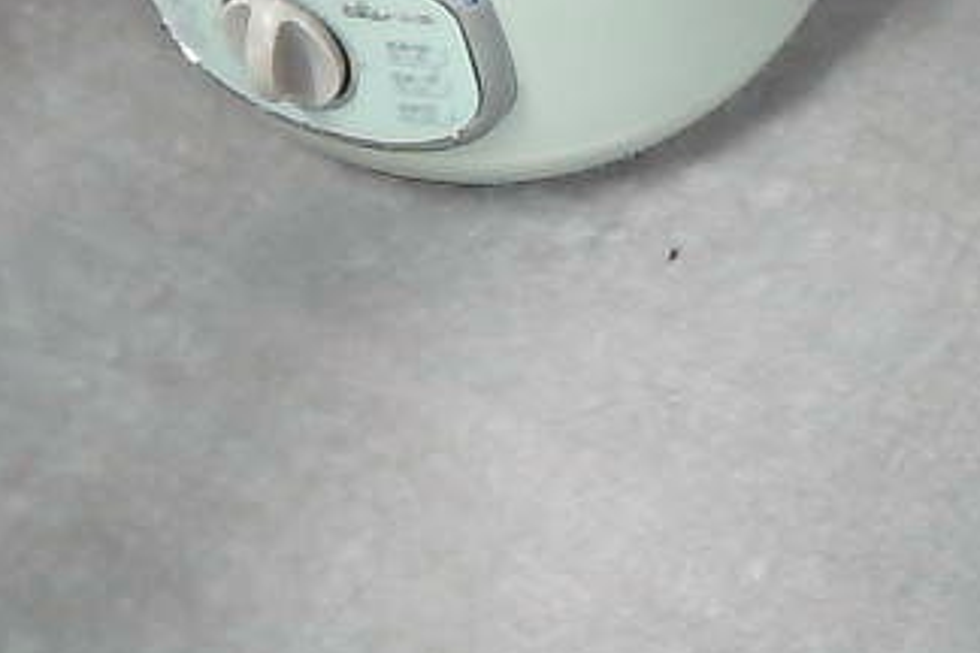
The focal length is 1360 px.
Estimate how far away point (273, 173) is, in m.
0.481
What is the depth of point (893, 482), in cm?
42.1
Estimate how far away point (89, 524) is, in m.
0.432
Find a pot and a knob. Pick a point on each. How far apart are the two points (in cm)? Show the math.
Pot: at (536, 16), depth ≈ 38.2 cm
Knob: at (285, 46), depth ≈ 38.8 cm
Difference across the image ≈ 7.2 cm
Depth difference = 38.8 − 38.2 = 0.6 cm
Straight-line distance = √(difference across the image² + depth difference²) = √(7.2² + 0.6²) = 7.2 cm
